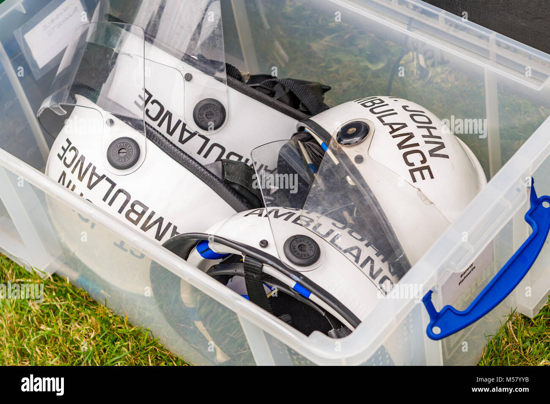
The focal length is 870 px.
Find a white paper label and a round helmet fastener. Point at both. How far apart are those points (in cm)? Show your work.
White paper label: at (466, 276), depth ≈ 89.2 cm
Round helmet fastener: at (301, 250), depth ≈ 90.8 cm
Gap across the image ≈ 16.9 cm
Depth gap = 90.8 − 89.2 = 1.6 cm
Distance = √(gap across the image² + depth gap²) = √(16.9² + 1.6²) = 17.0 cm
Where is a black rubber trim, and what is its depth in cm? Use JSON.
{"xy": [266, 259], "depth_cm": 89.8}
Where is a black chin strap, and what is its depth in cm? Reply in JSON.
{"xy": [256, 283], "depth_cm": 90.8}
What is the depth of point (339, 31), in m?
1.154
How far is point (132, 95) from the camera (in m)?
1.072
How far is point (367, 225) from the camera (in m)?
0.937
